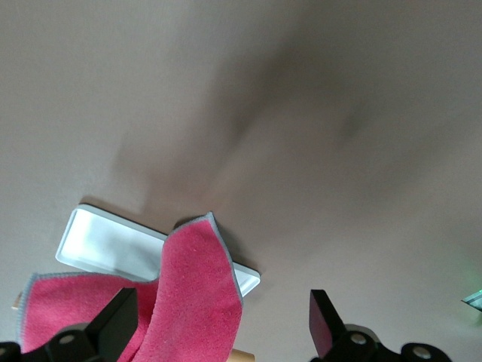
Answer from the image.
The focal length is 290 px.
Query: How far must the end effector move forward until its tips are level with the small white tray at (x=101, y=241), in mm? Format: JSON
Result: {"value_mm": 183}
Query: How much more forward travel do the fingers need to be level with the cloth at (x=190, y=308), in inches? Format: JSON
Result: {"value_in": 4.7}
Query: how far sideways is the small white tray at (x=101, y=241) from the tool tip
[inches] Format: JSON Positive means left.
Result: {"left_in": 6.3}
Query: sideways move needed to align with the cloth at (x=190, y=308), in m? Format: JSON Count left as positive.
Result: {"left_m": 0.043}
